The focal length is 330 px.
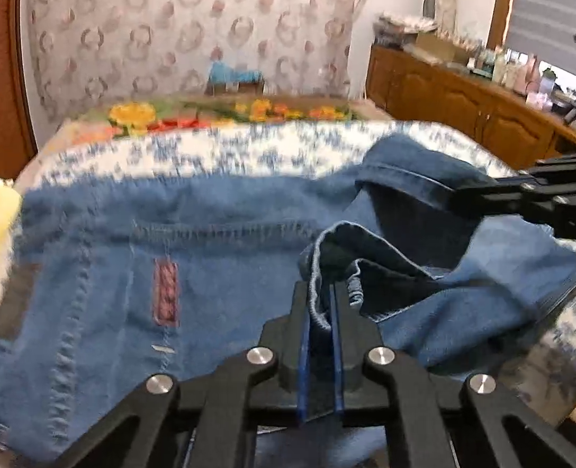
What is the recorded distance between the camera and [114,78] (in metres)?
1.674

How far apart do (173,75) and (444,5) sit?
6.091 ft

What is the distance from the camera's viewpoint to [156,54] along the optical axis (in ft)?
5.502

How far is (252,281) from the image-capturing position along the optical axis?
0.721ft

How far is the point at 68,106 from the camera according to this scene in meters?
1.657

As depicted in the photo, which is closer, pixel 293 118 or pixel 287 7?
pixel 293 118

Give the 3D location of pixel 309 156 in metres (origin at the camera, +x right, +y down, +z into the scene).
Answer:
(0.026, -0.095, 0.394)

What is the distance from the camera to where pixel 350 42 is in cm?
193.3

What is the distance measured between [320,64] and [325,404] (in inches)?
88.47

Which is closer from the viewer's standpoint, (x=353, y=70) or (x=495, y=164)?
(x=495, y=164)

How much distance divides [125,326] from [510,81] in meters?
1.966

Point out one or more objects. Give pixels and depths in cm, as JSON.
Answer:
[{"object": "floral bed", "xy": [230, 153], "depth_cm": 38.8}, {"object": "jeans", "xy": [124, 280], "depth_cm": 19.7}]

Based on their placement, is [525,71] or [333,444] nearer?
[333,444]

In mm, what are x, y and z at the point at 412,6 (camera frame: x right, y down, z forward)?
(912, -1723, 1897)

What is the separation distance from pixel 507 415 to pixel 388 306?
13.4cm

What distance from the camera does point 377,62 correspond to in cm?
203.8

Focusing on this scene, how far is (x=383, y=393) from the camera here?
0.231 feet

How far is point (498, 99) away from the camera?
1198mm
